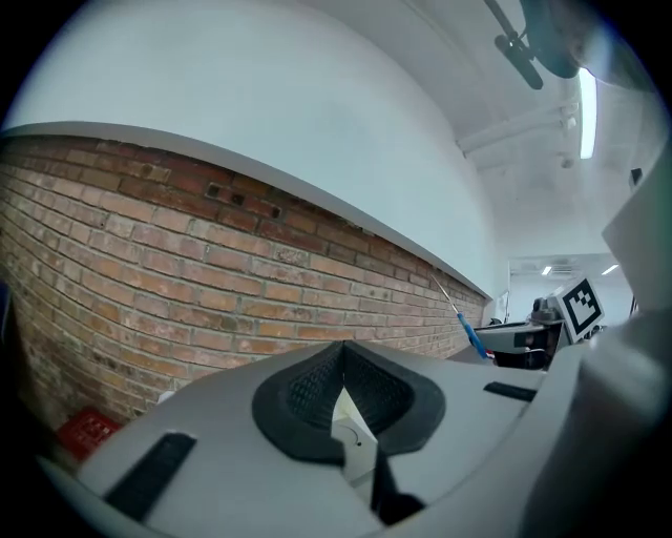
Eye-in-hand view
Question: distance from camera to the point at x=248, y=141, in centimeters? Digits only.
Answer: 28.6

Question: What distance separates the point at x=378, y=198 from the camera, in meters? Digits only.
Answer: 0.487

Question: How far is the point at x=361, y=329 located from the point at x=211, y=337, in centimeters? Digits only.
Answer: 52.9

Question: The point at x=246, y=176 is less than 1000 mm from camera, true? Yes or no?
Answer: yes

